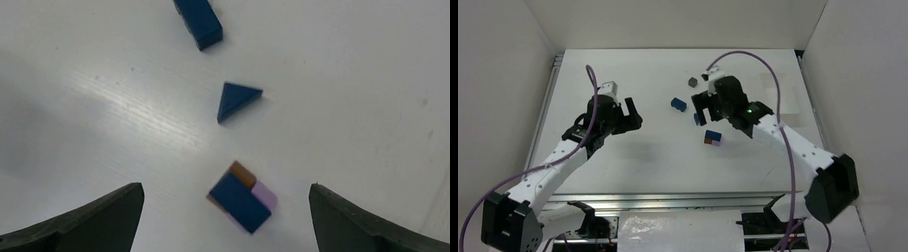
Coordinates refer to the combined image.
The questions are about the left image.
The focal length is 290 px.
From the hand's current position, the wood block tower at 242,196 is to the right.
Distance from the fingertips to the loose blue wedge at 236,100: 165 millimeters.
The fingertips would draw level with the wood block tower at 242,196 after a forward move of 69 millimeters.
